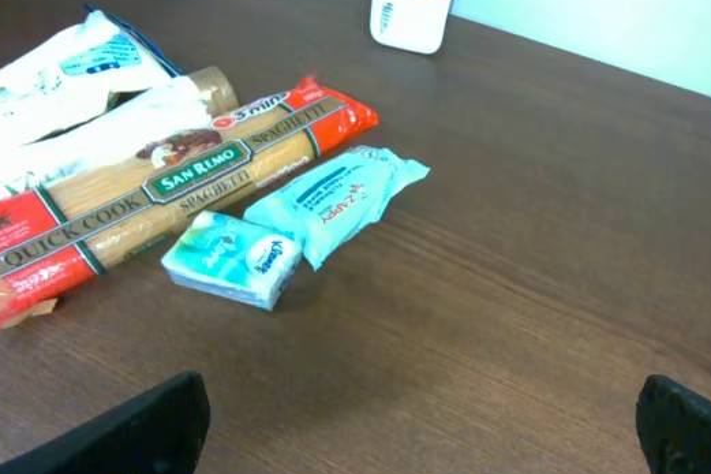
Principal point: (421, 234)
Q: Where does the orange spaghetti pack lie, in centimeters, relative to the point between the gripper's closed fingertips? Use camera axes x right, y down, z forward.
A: (-22.7, -4.1, 19.4)
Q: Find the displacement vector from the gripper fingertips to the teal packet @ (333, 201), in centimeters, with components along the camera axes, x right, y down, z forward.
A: (-6.4, -5.9, 23.0)
